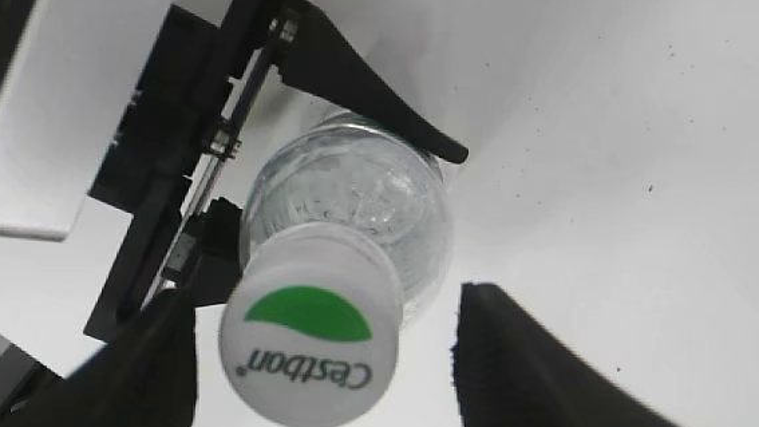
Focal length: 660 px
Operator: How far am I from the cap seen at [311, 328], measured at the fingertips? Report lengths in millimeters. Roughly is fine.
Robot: 14 millimeters.
